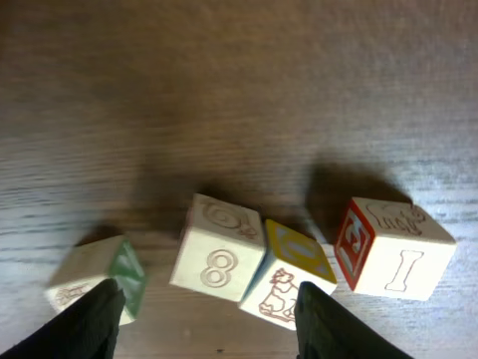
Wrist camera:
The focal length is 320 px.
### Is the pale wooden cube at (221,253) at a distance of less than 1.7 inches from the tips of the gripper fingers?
Yes.

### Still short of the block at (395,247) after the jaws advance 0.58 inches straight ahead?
Yes.

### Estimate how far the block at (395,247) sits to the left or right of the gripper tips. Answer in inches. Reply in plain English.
The side offset from the fingertips to the block at (395,247) works out to 2.8 inches right.

